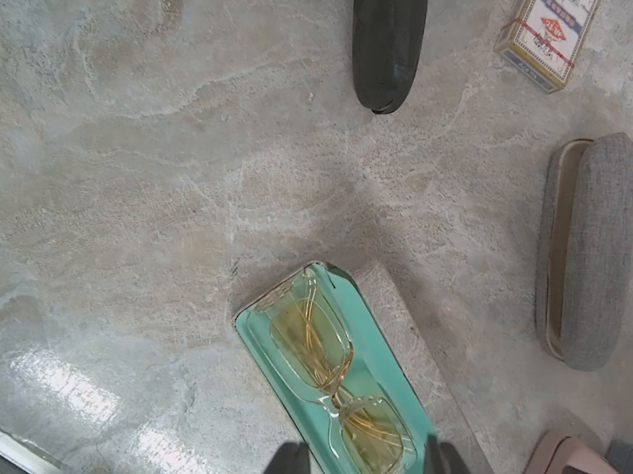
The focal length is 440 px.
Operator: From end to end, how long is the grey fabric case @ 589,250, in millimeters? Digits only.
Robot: 156
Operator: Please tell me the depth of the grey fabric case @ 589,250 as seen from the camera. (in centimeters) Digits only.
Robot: 30.9
